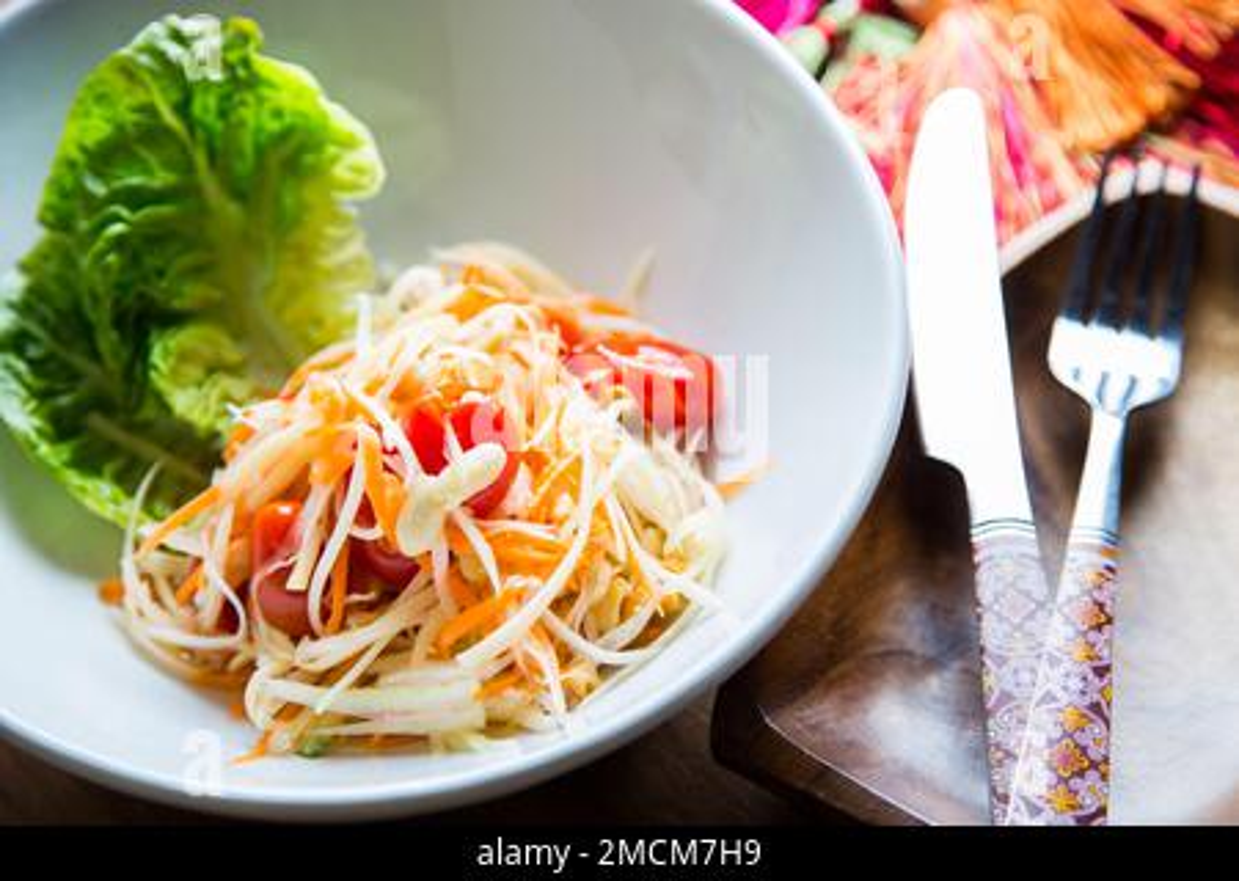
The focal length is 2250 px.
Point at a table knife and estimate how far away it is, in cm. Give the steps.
Location: (976, 408)
Opposite edges: (937, 100), (1003, 816)
Size in the image = sqrt((1003 - 937)^2 + (816 - 100)^2) = 719 px
True size: about 18.2 cm
Distance = focal length * true size / size in the image = 2250 * 18.2 / 719 = 57.0 cm
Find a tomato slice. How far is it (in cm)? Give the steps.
Location: (656, 378)
Opposite edges: (585, 348), (714, 406)
Size in the image = sqrt((714 - 585)^2 + (406 - 348)^2) = 141 px
True size: about 3.6 cm
Distance = focal length * true size / size in the image = 2250 * 3.6 / 141 = 57.4 cm
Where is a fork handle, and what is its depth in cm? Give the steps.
Location: (1075, 662)
Opposite edges: (1053, 821), (1108, 414)
Size in the image = sqrt((1108 - 1053)^2 + (821 - 414)^2) = 411 px
True size: about 9.5 cm
Distance = focal length * true size / size in the image = 2250 * 9.5 / 411 = 52.0 cm
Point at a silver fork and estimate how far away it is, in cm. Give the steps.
Location: (1113, 384)
Opposite edges: (1053, 824), (1135, 163)
Size in the image = sqrt((1135 - 1053)^2 + (824 - 163)^2) = 666 px
True size: about 17.1 cm
Distance = focal length * true size / size in the image = 2250 * 17.1 / 666 = 57.8 cm
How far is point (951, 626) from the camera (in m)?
0.552
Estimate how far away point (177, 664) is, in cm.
55.2
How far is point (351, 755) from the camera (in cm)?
52.5
